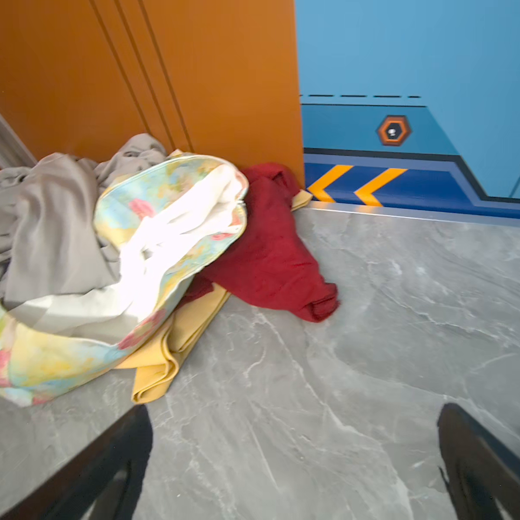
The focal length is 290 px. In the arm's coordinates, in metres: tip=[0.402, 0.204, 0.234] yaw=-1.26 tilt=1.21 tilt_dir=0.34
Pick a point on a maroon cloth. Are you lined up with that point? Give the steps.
Maroon cloth: pixel (264, 269)
Going straight down, the gripper lands at: (316, 492)
Gap right in the image: about -0.053 m
Gap up in the image: about 0.221 m
Image right, in the arm's axes = (cos(yaw), sin(yaw)) = (cos(-1.26), sin(-1.26)) = (0.306, -0.952)
Image up, in the arm's axes = (-sin(yaw), cos(yaw)) = (0.952, 0.306)
Move = gap right * image right + gap up * image up = -0.053 * (0.306, -0.952) + 0.221 * (0.952, 0.306) = (0.194, 0.118) m
Goal = tip + move = (0.402, 0.204) + (0.194, 0.118) = (0.596, 0.322) m
Distance to move = sqrt(0.194^2 + 0.118^2) = 0.227 m
Lined up (within 0.02 m)? 0.227 >= 0.02, so no
